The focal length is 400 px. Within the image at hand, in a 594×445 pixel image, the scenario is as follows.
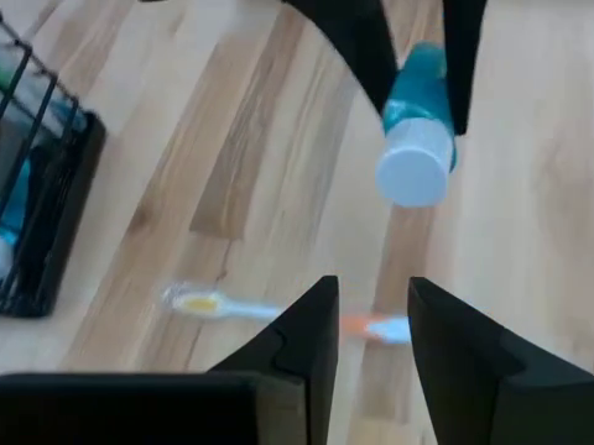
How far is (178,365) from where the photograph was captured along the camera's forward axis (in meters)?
0.24

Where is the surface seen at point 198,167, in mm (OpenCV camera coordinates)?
(-71, -40, 302)

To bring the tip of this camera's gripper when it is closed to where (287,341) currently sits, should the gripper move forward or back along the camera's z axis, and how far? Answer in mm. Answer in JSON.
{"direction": "back", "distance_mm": 39}

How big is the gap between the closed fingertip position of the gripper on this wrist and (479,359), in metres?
0.05

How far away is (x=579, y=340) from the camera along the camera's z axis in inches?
8.13

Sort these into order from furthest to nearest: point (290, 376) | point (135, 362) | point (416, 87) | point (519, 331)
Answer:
point (135, 362) > point (519, 331) > point (416, 87) > point (290, 376)

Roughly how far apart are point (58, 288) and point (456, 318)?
0.27m

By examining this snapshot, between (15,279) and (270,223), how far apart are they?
159 mm

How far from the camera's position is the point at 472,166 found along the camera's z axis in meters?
0.27

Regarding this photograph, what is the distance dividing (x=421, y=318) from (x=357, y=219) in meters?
0.18

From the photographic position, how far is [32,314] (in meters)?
0.26

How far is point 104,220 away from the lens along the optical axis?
294mm

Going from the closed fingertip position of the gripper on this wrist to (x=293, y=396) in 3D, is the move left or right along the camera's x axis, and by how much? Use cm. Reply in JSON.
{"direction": "left", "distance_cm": 2.2}

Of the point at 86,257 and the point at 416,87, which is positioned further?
the point at 86,257

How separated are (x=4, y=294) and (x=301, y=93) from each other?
23.9cm

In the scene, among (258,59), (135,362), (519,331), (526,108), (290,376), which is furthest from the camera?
(258,59)

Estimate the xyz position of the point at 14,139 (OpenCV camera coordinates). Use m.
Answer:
(-0.162, -0.048, 0.246)

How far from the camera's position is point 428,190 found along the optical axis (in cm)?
12.4

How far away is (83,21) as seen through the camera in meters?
0.40

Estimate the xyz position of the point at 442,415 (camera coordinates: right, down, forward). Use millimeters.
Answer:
(29, 39, 76)

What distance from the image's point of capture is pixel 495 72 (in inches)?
11.67

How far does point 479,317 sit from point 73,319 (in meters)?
0.26

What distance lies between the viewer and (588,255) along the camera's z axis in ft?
0.74

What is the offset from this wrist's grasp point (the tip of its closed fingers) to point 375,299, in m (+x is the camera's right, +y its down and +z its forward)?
(0.026, 0.027, 0.129)

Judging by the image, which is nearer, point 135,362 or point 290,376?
point 290,376

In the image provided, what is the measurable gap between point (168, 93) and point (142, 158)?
0.07 metres

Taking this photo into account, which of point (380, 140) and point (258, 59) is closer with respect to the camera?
point (380, 140)
